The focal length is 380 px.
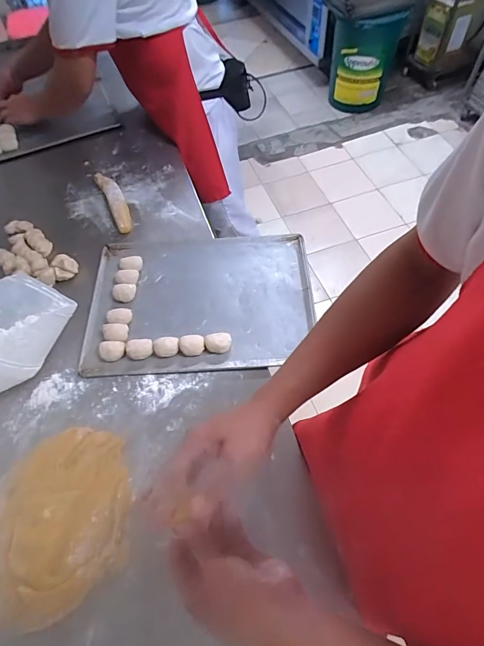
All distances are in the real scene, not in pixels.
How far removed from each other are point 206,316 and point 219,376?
0.14 m

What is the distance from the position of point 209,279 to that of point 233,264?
0.07 meters

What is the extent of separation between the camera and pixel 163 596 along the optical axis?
0.52 m

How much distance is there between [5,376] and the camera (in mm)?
642

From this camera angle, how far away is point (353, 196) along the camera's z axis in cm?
217.2

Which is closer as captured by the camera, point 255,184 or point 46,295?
point 46,295

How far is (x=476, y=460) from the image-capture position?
215 mm

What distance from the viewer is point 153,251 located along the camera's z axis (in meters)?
0.87

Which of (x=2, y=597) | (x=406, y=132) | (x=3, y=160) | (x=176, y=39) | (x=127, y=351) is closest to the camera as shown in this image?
(x=2, y=597)

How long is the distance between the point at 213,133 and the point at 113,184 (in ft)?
1.14

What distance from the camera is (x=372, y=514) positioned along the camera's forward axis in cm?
33.2

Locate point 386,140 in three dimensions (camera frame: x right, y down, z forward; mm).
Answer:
(926, -1166, 2412)

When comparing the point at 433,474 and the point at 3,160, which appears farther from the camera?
the point at 3,160

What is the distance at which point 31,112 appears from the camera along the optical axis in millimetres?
1154

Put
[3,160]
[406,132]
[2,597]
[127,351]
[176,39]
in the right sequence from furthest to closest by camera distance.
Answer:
[406,132] > [3,160] > [176,39] > [127,351] > [2,597]

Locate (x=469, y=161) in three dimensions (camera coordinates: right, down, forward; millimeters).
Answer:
(167, -118, 277)

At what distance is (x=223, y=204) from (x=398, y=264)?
0.93m

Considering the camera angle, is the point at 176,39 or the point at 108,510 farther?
the point at 176,39

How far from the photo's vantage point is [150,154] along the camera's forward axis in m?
1.09

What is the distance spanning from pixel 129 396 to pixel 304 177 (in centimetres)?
191.9

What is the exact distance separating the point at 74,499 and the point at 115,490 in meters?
0.06

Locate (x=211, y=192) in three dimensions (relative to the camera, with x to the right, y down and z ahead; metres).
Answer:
(-0.096, -0.411, 1.192)

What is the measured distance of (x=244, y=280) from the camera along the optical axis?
814 mm
